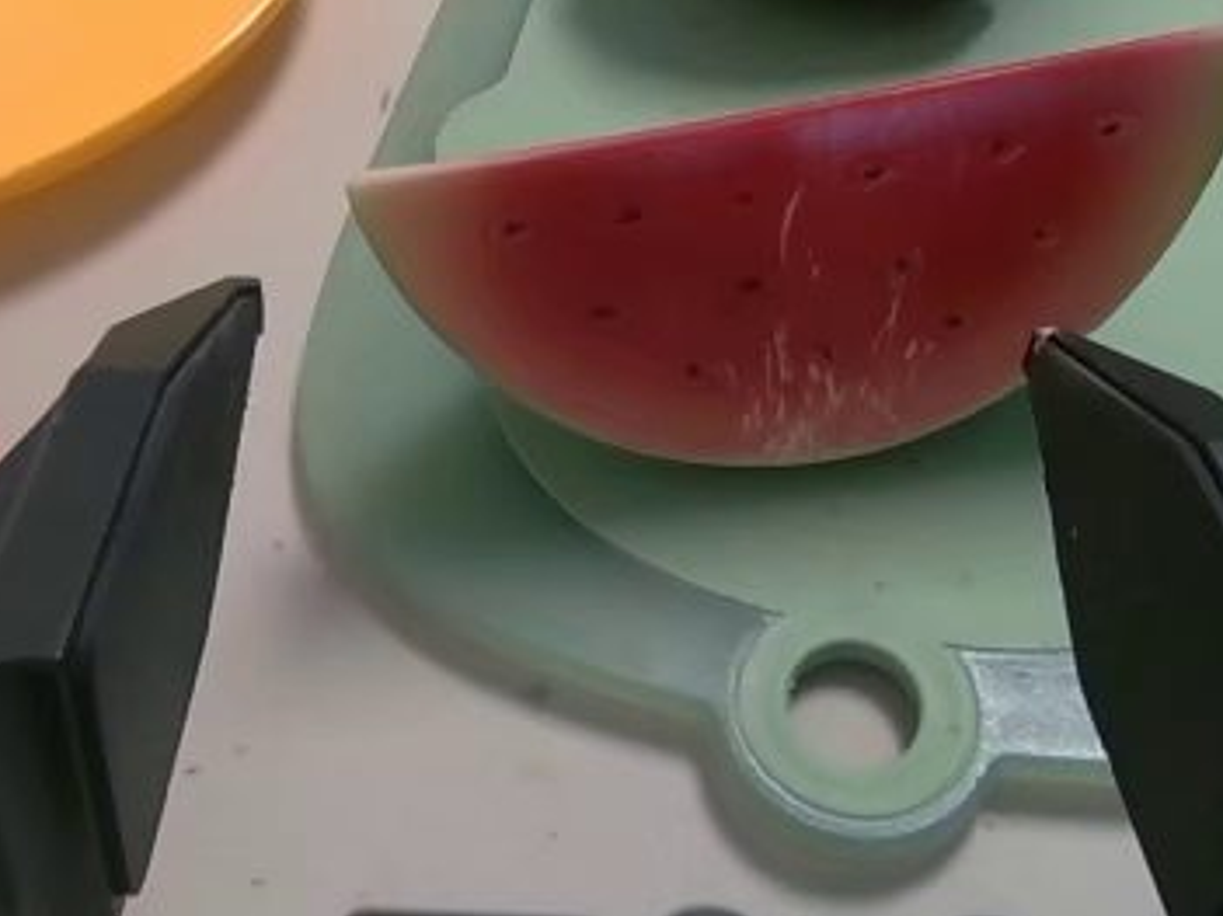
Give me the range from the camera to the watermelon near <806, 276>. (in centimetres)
It's 18.1 cm away.
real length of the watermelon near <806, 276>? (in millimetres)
I'd put the watermelon near <806, 276> at 99 mm.
